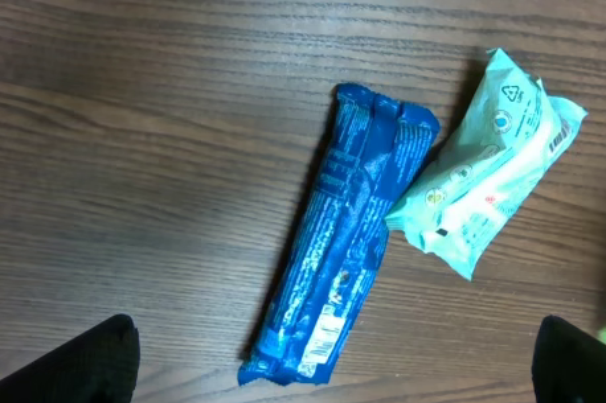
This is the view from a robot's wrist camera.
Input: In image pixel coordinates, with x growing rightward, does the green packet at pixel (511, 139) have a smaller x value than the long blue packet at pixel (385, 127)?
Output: no
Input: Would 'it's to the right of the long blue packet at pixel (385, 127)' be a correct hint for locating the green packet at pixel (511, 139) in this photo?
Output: yes
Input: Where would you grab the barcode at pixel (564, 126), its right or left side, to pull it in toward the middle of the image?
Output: left
